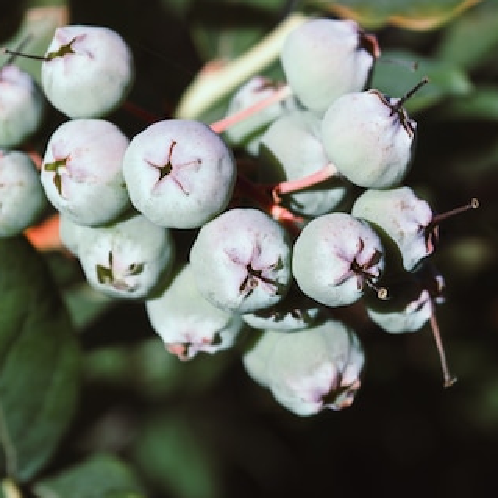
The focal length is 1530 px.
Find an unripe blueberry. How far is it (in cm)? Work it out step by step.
Location: (308, 367)
Opposite edges: (242, 362), (362, 367)
Span in the image = √((362 - 242)² + (367 - 362)²) = 120 px
True span ≈ 1.3 cm
Distance = focal length × true span / span in the image = 1530 × 1.3 / 120 = 16.6 cm
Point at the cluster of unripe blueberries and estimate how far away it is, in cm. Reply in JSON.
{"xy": [227, 202], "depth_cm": 15.6}
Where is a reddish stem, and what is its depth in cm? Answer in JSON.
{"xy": [252, 110], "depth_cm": 17.2}
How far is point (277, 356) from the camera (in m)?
0.165
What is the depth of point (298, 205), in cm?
16.4
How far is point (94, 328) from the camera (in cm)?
21.2
